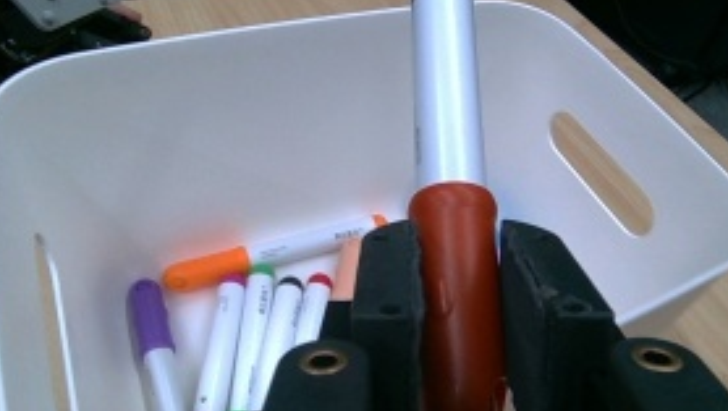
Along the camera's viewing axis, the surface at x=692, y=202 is nine inches out.
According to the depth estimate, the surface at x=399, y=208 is fifteen inches from the camera.
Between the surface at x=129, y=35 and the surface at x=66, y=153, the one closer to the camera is the surface at x=66, y=153.
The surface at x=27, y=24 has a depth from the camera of thirteen inches.
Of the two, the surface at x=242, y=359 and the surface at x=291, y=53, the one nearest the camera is the surface at x=291, y=53.
